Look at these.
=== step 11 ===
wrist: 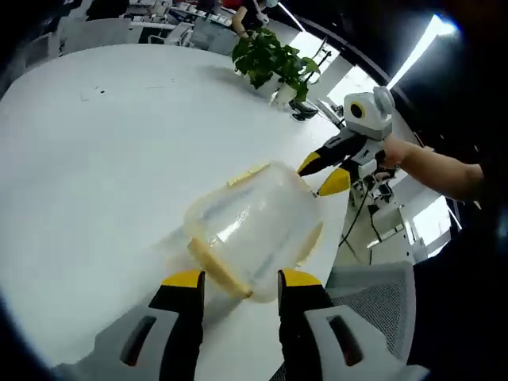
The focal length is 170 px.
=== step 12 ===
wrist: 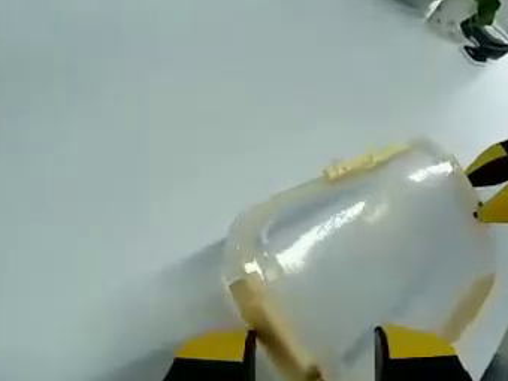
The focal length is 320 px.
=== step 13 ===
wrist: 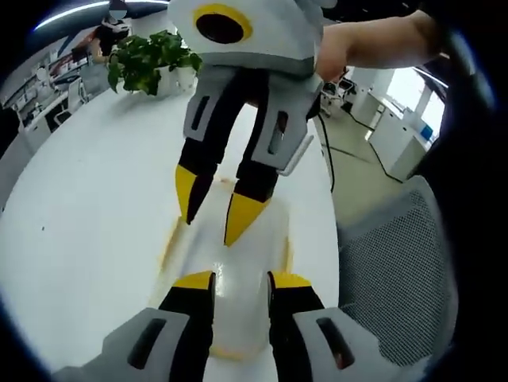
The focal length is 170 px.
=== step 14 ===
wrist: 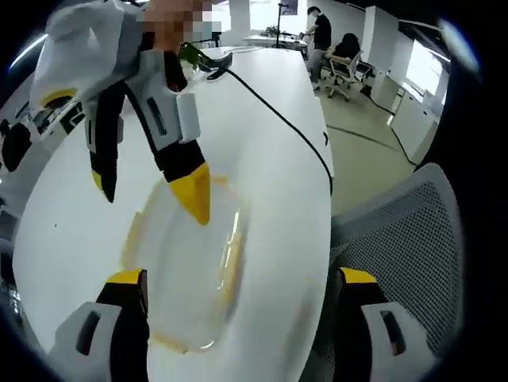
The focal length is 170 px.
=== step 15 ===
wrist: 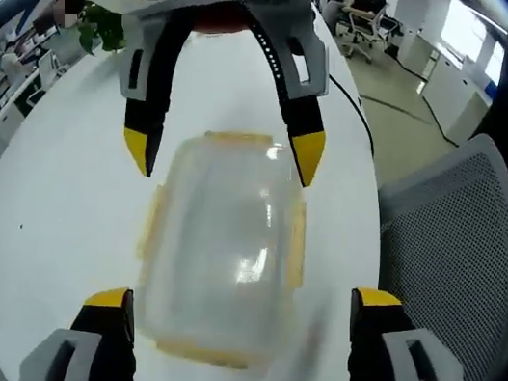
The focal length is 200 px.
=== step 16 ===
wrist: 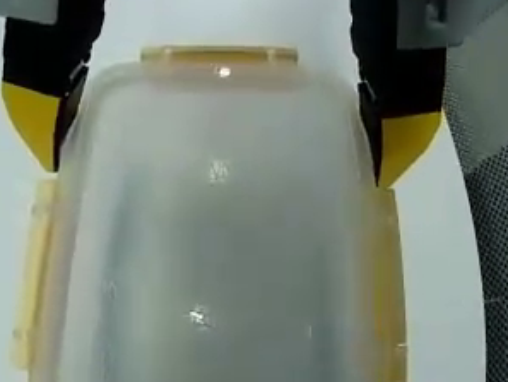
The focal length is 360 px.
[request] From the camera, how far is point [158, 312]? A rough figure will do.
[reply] Its depth is about 13 centimeters.
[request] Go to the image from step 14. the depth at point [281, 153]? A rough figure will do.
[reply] Approximately 30 centimeters.
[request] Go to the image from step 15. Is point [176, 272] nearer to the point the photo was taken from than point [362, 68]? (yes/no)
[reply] Yes
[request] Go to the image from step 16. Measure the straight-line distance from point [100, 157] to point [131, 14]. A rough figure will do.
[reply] That's roughly 17 centimeters.
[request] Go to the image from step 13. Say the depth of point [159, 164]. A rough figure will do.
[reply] 29 centimeters from the camera.
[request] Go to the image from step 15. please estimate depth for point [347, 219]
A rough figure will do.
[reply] It's about 22 centimeters away.
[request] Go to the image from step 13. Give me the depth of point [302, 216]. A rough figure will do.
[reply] That's 27 centimeters.
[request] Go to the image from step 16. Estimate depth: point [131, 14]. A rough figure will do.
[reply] Maybe 25 centimeters.
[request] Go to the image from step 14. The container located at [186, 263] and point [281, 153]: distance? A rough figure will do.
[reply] Best guess: 24 centimeters.
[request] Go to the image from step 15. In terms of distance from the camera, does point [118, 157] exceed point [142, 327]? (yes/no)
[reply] Yes
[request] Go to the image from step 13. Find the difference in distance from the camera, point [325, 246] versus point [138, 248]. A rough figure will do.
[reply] That's about 5 centimeters.
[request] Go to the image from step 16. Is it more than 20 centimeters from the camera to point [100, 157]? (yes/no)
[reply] No
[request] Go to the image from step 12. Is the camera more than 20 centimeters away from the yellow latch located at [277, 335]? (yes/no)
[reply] No
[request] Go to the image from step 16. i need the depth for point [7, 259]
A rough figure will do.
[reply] Somewhere near 16 centimeters.
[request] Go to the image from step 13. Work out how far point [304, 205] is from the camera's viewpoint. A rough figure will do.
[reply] I'd say 28 centimeters.
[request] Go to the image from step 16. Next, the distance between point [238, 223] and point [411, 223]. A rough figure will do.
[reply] I'd say 11 centimeters.
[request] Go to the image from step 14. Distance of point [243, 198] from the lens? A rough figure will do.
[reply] 25 centimeters, roughly.
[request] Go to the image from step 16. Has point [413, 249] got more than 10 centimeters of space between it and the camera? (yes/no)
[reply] Yes
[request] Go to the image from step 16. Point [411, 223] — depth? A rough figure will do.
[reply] It's roughly 19 centimeters from the lens.
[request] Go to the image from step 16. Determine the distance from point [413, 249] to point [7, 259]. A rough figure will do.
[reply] I'd say 22 centimeters.
